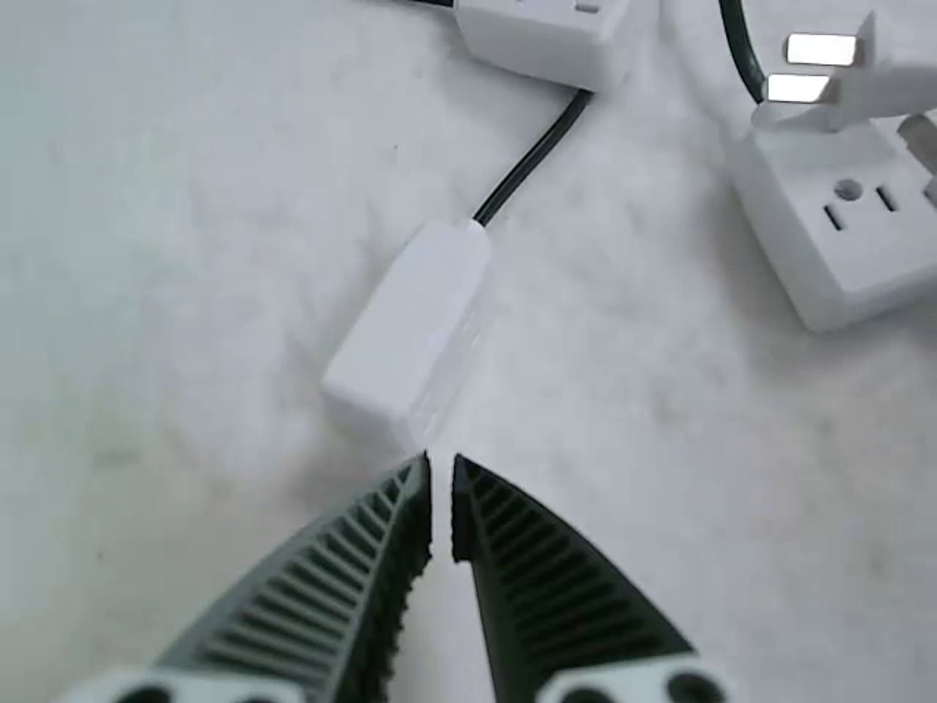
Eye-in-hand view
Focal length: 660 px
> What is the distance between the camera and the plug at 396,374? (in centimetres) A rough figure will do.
13
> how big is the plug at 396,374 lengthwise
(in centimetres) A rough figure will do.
5
